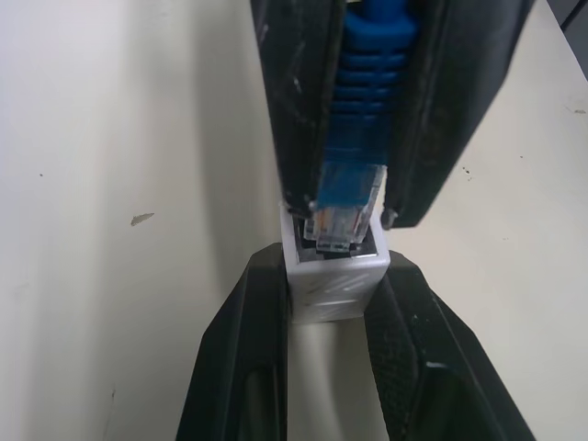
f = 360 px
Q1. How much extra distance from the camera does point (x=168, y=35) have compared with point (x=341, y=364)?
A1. ~2.1 inches.

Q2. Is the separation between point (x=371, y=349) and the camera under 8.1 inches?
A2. Yes.

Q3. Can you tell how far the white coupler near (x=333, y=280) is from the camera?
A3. ~2.9 inches.

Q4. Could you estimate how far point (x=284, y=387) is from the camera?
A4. ~2.4 inches.

